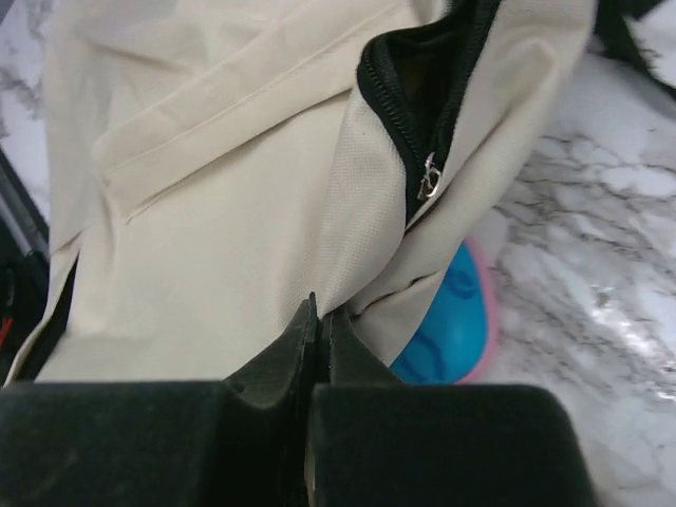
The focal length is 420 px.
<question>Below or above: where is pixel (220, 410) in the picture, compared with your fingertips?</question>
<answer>below</answer>
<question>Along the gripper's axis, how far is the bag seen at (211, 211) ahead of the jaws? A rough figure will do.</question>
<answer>about 4 inches</answer>
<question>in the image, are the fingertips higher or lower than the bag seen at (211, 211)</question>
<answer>lower</answer>
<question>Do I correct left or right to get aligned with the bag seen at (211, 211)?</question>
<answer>left</answer>
